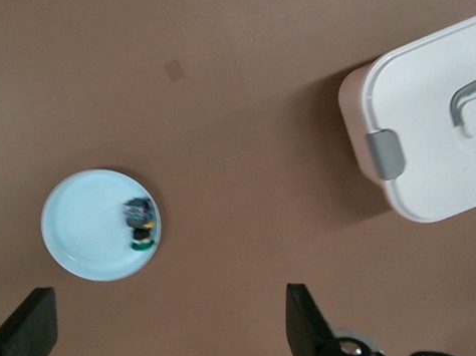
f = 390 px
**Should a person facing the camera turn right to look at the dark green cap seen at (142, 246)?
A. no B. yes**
B

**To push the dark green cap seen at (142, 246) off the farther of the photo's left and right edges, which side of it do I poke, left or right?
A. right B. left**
B

